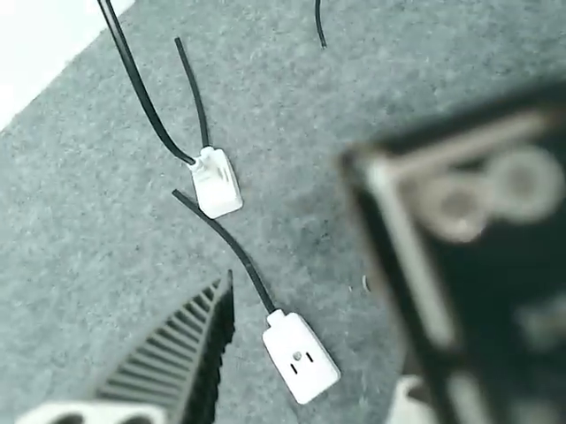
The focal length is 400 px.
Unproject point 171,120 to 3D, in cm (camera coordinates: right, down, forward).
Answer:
(-9.7, -8.1, 35.0)

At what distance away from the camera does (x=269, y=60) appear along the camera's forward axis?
0.34 metres

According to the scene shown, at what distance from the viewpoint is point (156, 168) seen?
1.110 feet

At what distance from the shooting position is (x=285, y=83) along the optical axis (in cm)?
33.1

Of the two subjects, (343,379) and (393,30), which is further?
(393,30)

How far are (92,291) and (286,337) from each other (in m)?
0.17

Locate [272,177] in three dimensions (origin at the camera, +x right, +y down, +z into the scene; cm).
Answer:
(-0.7, -2.7, 30.6)

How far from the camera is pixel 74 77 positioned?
0.40m

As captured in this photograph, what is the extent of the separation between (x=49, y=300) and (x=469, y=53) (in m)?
0.38

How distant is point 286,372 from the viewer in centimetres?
24.2

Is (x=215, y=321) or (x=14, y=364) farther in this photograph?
(x=14, y=364)

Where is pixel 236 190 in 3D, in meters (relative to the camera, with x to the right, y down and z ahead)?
(-0.034, -0.017, 0.304)

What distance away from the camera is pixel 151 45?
0.39m

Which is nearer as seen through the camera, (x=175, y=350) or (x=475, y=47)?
(x=175, y=350)

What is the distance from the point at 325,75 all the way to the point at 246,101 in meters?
0.07

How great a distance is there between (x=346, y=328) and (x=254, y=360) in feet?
0.21

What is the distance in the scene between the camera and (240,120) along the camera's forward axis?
331 mm

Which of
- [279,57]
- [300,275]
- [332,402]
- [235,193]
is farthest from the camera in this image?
[279,57]

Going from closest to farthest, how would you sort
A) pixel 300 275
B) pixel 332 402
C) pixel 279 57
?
pixel 332 402
pixel 300 275
pixel 279 57

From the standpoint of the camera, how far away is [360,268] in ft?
0.88

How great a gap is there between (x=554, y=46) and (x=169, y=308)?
33.4 cm

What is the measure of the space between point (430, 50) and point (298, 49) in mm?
105

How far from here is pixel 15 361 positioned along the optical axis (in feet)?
1.03
